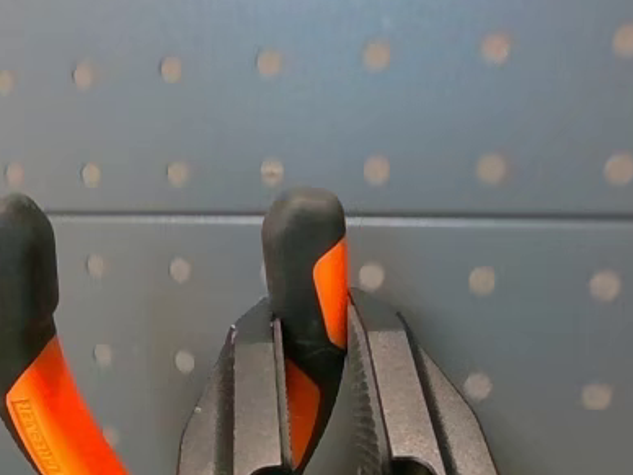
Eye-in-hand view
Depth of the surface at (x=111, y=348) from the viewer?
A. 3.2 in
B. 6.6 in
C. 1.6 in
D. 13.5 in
B.

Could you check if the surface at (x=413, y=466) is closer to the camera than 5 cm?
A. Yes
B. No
B.

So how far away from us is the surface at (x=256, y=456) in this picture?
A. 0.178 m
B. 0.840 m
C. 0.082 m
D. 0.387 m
C.

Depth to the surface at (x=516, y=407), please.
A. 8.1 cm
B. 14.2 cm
B.

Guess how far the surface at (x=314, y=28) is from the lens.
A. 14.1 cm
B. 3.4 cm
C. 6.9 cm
A.

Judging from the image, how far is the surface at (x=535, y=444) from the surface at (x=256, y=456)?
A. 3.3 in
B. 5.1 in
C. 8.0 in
A.

